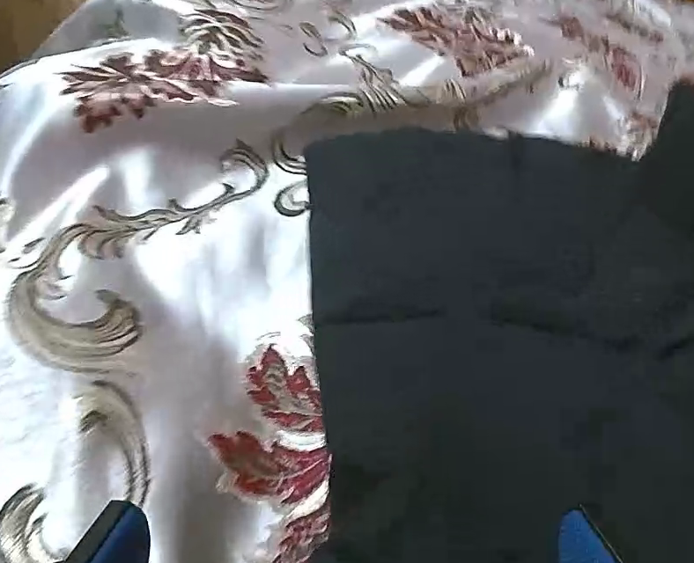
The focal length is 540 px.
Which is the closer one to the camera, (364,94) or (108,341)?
(108,341)

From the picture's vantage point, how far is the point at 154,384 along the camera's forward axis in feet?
0.591

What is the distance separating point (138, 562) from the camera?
0.307 feet

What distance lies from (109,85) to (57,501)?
22.9cm

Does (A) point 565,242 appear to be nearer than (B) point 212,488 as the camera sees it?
No

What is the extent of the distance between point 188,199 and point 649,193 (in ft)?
0.782

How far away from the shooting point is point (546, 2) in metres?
0.804

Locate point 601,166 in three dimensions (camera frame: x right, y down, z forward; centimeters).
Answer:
(12.9, -6.3, 25.3)

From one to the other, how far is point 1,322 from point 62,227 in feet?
0.201

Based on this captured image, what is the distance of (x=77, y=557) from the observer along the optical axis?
79mm

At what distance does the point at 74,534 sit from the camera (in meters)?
0.132

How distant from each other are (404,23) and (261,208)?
31.2 centimetres

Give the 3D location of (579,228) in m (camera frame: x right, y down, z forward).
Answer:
(0.102, -0.026, 0.225)

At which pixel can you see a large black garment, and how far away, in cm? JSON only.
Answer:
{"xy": [628, 363], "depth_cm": 18.6}

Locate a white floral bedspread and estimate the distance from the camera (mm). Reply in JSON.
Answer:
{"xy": [11, 319], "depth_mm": 179}

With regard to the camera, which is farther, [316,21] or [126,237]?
[316,21]

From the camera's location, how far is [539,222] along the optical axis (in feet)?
0.729

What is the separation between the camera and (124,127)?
26.3 cm

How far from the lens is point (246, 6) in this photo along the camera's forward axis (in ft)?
1.331
